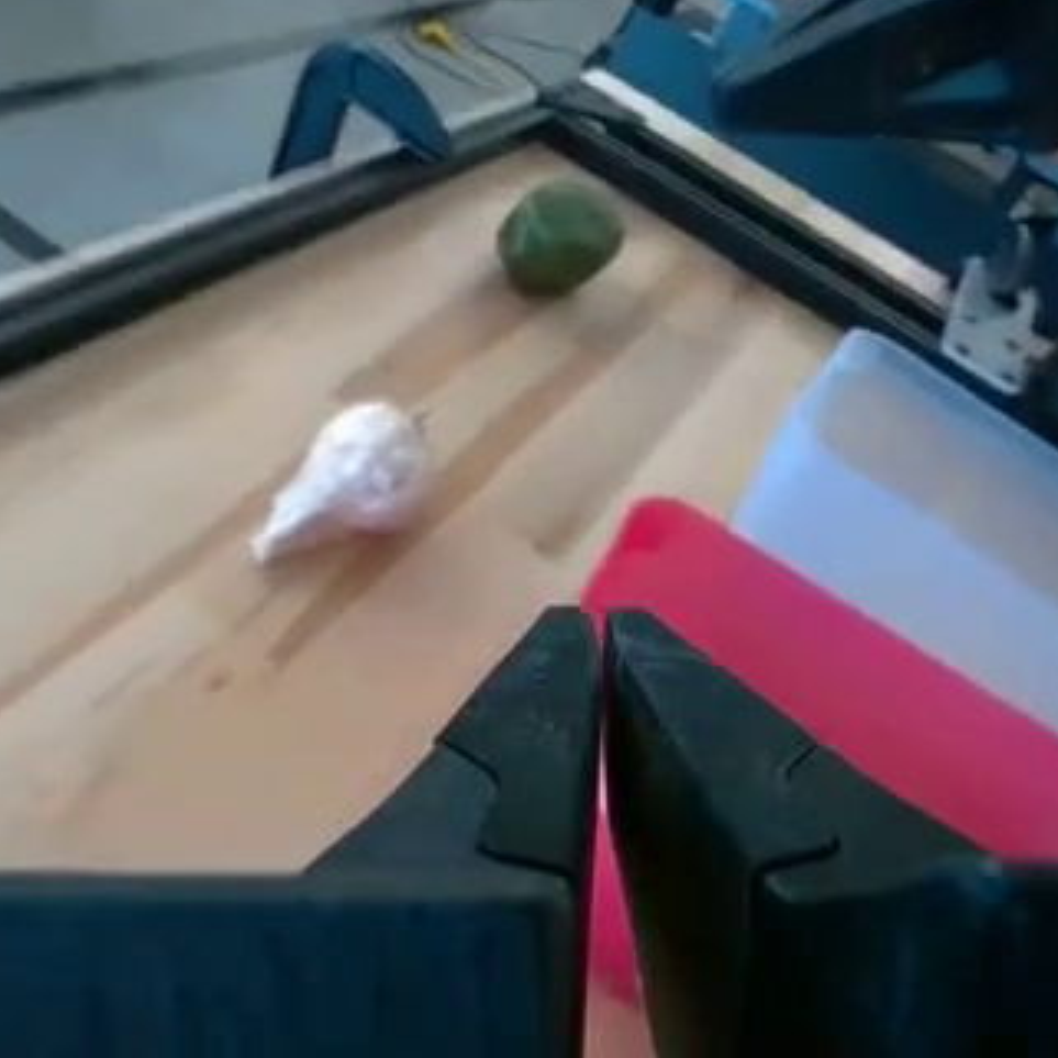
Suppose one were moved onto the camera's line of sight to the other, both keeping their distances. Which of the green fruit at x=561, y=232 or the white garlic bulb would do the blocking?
the white garlic bulb
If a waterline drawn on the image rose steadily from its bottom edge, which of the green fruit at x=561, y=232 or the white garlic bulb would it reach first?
the white garlic bulb
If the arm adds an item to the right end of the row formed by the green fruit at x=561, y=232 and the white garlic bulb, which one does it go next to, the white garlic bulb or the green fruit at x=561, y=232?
the green fruit
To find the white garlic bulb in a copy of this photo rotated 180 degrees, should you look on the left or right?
right
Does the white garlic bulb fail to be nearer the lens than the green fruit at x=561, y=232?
no
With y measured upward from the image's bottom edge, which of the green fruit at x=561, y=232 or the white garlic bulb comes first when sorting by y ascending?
the white garlic bulb
